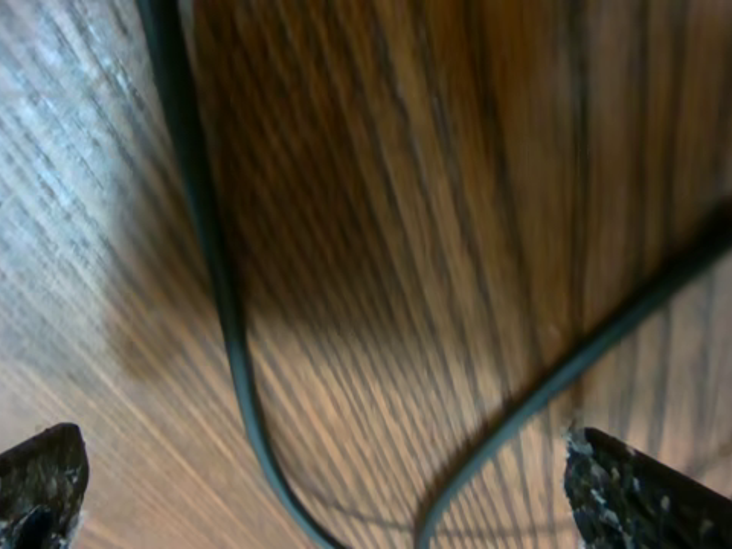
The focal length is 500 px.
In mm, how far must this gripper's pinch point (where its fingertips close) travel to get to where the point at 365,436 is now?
15

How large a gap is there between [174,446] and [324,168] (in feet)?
0.280

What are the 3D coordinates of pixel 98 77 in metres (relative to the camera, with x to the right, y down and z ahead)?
(-0.033, -0.025, 0.059)

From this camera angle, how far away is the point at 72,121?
6.3 centimetres

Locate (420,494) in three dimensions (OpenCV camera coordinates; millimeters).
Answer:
(13, 55, 124)

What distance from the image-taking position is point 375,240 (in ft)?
0.240

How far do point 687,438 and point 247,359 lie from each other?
0.087 metres

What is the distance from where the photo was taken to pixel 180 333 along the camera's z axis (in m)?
0.089

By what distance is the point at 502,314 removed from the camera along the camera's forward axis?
82 mm

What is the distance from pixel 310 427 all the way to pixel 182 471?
4.4 cm

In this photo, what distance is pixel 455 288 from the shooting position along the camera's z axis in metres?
0.079

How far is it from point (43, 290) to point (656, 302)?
102 millimetres

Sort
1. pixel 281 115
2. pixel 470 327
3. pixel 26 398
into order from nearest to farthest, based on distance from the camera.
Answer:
pixel 281 115 < pixel 470 327 < pixel 26 398

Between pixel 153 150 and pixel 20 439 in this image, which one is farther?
pixel 20 439

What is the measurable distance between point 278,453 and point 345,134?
0.081 meters

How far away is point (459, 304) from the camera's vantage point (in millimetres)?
81

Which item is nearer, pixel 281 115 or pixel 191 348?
pixel 281 115

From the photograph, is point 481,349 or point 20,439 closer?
point 481,349

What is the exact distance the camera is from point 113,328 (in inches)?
3.52

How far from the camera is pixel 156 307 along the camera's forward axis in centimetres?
8.5

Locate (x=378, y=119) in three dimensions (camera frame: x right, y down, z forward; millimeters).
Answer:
(1, -19, 61)

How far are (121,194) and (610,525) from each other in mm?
94

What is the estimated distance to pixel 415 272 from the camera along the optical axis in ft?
0.252

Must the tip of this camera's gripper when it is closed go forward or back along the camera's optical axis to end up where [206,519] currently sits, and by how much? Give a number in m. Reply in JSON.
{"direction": "forward", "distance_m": 0.048}

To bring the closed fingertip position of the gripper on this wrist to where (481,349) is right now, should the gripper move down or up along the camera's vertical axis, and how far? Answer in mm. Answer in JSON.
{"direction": "up", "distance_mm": 21}

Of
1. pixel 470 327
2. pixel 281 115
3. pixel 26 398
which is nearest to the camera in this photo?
pixel 281 115

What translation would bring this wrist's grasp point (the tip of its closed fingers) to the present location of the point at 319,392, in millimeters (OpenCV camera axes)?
(-1, -10, 4)
